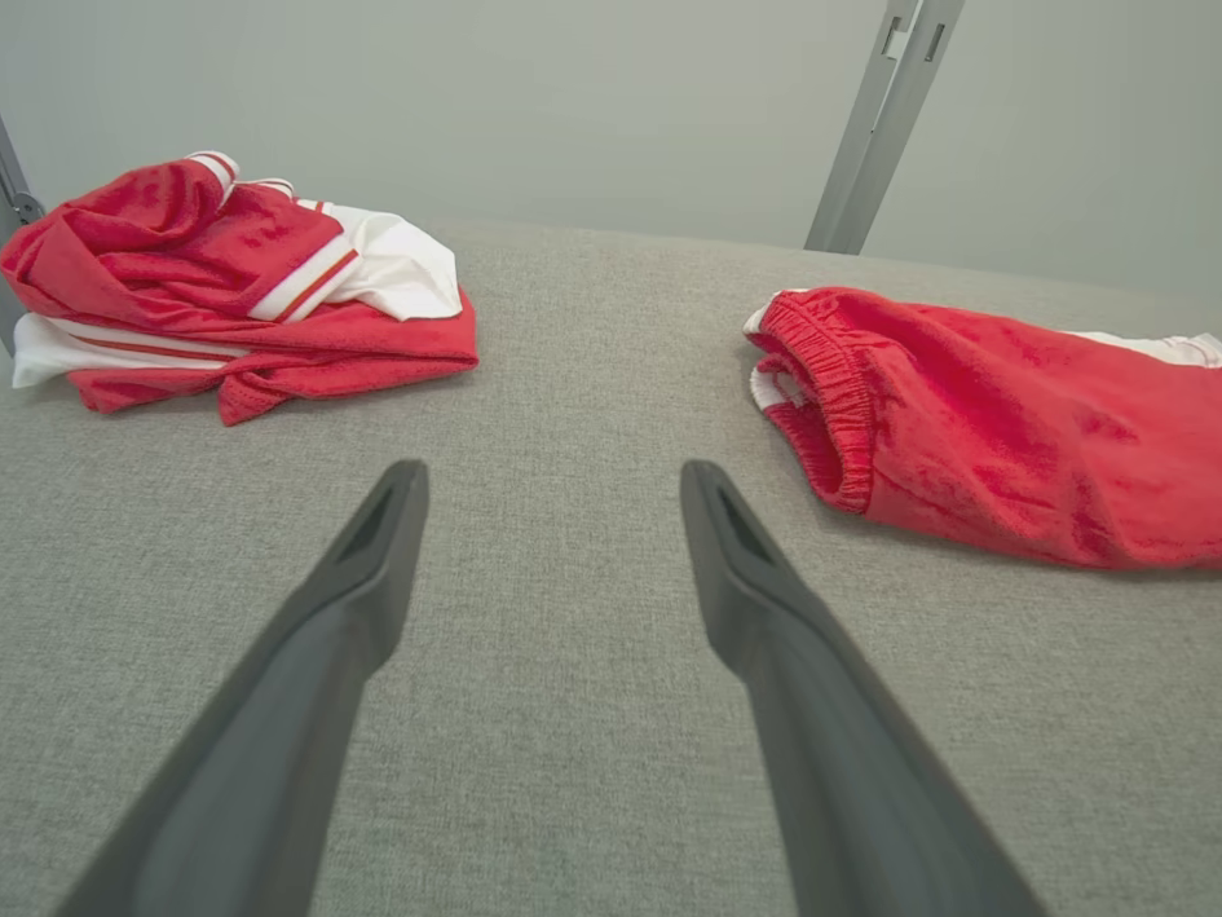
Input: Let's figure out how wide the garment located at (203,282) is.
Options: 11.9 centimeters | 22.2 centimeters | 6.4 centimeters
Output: 11.9 centimeters
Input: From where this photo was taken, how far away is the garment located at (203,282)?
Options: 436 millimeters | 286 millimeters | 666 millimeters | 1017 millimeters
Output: 286 millimeters
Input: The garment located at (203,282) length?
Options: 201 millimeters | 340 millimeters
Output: 201 millimeters
